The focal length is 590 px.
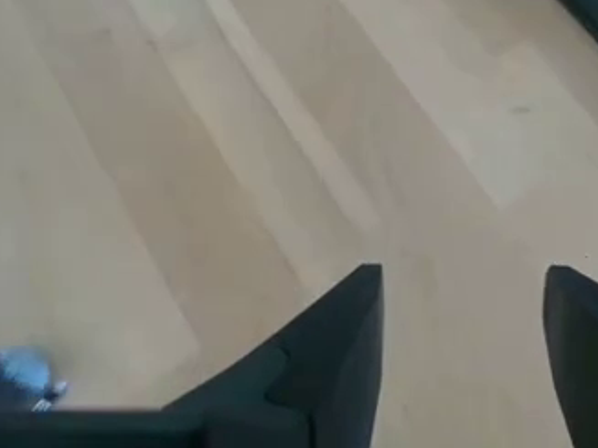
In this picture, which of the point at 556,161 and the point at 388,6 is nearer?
the point at 556,161

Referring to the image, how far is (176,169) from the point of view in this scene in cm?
29.3

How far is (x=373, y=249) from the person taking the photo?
10.61 inches

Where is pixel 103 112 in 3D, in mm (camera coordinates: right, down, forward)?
(-92, -54, 307)

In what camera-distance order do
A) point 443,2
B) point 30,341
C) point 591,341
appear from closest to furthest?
point 591,341 < point 30,341 < point 443,2

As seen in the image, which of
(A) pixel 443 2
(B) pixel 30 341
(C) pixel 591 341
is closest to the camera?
(C) pixel 591 341

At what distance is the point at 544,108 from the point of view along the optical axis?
289 millimetres

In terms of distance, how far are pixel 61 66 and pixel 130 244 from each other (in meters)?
0.105

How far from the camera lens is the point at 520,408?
23.8cm

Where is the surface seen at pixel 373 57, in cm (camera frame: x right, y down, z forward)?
(3.9, -8.6, 30.8)

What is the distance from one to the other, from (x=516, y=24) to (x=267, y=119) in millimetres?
144

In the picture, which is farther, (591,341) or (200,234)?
(200,234)

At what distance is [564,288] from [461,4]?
264 millimetres

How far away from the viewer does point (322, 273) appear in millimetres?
268

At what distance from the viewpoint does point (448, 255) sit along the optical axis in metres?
0.265

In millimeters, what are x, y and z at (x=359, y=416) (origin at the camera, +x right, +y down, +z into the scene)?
(8, 26, 82)

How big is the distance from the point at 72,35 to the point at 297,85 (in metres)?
0.118

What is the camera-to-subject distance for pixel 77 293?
0.274 meters

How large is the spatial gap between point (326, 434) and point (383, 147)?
0.234 m

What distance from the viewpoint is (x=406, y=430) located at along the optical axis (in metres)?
0.240

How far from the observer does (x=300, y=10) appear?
322 mm

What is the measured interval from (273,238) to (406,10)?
5.76 inches

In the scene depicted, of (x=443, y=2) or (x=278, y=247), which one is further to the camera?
(x=443, y=2)
